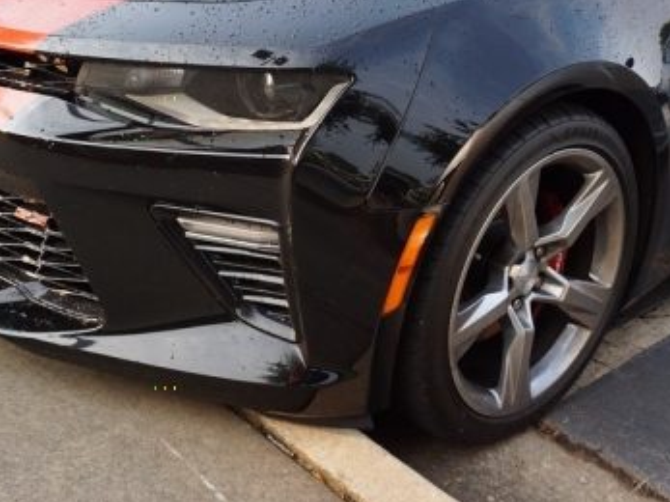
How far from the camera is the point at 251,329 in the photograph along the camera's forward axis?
1795 mm

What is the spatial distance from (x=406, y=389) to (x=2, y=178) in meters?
0.92

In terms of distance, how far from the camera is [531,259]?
81.7 inches

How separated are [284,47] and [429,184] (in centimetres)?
37

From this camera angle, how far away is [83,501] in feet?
5.83

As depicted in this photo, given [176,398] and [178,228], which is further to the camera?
[176,398]

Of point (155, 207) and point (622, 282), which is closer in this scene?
point (155, 207)

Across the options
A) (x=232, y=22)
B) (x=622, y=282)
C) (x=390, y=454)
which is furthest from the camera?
(x=622, y=282)

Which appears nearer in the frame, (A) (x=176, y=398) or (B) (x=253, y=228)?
(B) (x=253, y=228)

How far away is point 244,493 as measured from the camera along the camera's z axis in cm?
183

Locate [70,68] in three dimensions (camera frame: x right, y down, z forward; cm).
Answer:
(-51, -35, 175)

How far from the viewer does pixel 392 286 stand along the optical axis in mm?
1751

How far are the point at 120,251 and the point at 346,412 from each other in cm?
55

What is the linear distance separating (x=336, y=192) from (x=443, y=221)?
0.81 feet

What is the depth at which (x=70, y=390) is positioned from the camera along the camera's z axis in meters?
2.08

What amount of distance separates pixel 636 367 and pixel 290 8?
1.46 m

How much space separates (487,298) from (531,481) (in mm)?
426

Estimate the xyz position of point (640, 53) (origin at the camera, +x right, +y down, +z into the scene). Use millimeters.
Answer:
(719, -465, 2077)

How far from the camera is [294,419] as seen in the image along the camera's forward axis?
1941 mm

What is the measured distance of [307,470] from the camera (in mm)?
1924

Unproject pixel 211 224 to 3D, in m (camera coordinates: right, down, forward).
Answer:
(-0.23, -0.05, 1.73)

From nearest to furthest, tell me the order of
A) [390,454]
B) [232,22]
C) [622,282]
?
[232,22]
[390,454]
[622,282]

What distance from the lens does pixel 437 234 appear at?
1783 mm
